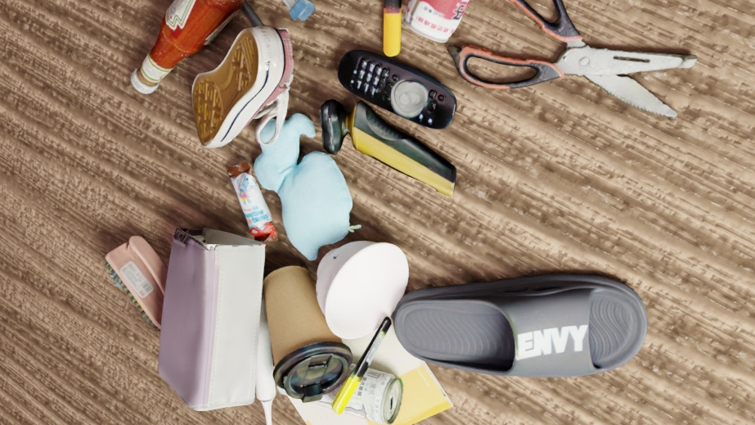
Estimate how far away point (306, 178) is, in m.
0.842
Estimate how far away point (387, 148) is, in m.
0.772
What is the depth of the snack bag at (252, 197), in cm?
92.1
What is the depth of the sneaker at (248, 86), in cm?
83.0
